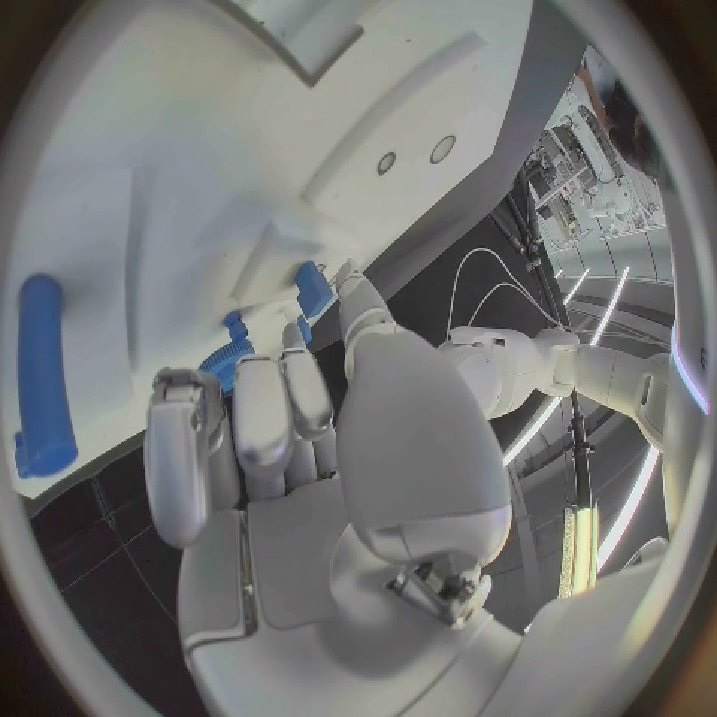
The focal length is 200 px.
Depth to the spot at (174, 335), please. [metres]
0.096

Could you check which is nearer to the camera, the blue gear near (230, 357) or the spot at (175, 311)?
spot at (175, 311)

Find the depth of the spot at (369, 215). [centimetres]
13.4

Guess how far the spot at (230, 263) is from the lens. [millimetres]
92

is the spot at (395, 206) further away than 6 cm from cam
Yes

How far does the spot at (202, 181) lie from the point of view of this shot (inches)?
1.9

